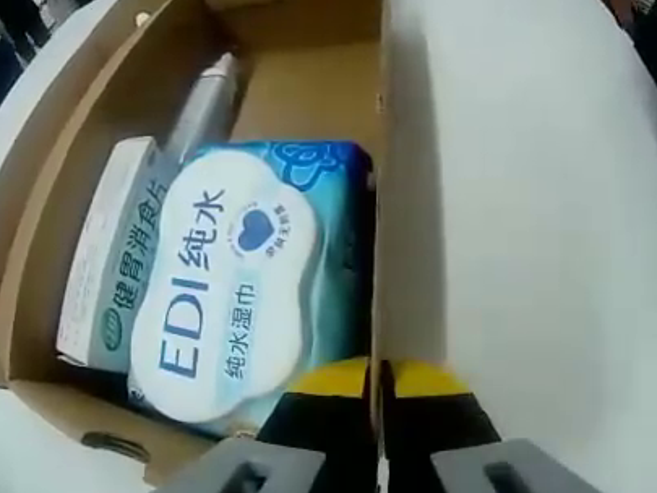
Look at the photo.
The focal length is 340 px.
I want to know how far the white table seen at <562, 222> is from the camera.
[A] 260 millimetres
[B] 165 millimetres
B

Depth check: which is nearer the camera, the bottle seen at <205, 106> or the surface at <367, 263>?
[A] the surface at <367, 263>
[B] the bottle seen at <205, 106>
A

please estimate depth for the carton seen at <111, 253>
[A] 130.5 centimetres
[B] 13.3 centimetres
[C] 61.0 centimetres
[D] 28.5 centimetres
B

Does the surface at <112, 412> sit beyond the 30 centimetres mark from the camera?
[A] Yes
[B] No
B

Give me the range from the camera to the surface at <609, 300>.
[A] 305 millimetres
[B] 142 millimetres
B

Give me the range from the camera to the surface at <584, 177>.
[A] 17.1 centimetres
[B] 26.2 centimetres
A

